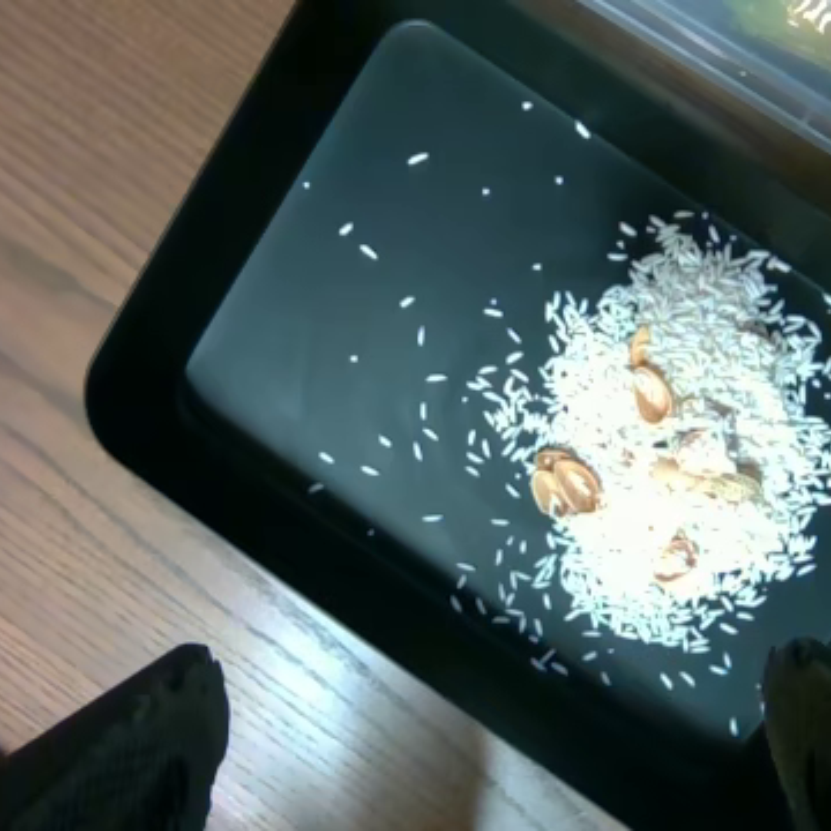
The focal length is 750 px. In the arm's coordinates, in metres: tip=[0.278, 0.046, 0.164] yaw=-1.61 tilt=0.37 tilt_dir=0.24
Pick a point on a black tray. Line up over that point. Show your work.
Black tray: at (139, 416)
Going straight down, the gripper lands at: (536, 464)
Gap right in the image: about -0.141 m
Gap up in the image: about 0.015 m
Image right, in the arm's axes = (cos(yaw), sin(yaw)) = (cos(-1.61), sin(-1.61)) = (-0.039, -0.999)
Image up, in the arm's axes = (-sin(yaw), cos(yaw)) = (0.999, -0.039)
Move = gap right * image right + gap up * image up = -0.141 * (-0.039, -0.999) + 0.015 * (0.999, -0.039) = (0.020, 0.140) m
Target = tip + move = (0.278, 0.046) + (0.020, 0.140) = (0.298, 0.186) m
Length of the move = sqrt(0.020^2 + 0.140^2) = 0.141 m
Lined up before moving (within 0.02 m)? 0.141 >= 0.02, so no
